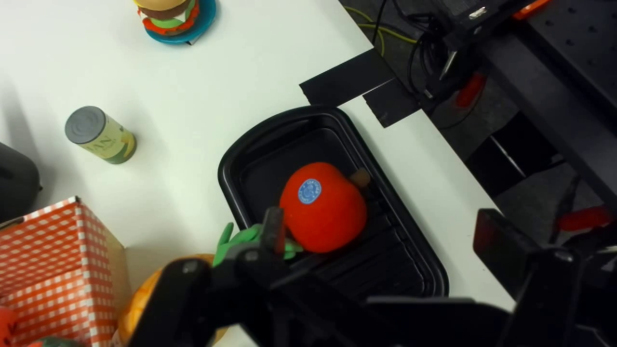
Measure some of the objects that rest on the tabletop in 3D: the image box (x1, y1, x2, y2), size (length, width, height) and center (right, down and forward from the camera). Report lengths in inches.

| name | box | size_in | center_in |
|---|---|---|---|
| tin can | [65, 106, 136, 164] | [1.8, 1.6, 2.4] | [-8.7, -1.5, 15.3] |

